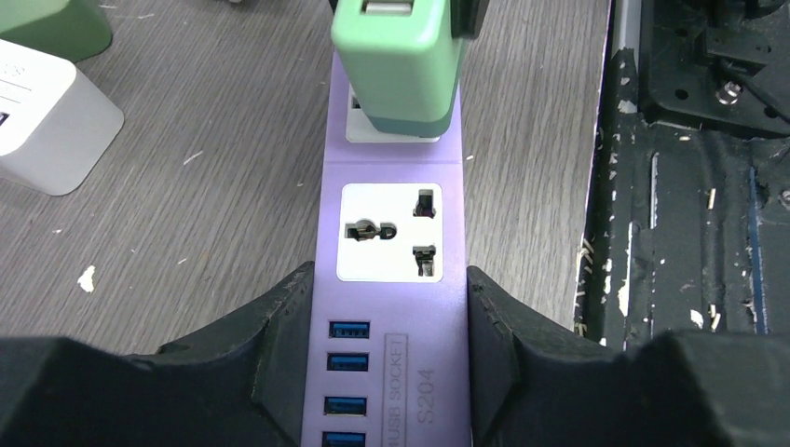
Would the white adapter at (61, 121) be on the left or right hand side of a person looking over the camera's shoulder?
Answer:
Left.
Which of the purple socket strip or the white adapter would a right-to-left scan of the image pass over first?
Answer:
The purple socket strip.
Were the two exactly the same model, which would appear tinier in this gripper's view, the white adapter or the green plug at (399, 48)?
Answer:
The white adapter.
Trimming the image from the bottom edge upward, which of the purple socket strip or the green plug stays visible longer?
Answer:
The green plug.
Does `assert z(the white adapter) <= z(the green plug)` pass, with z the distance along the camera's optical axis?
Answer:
No.
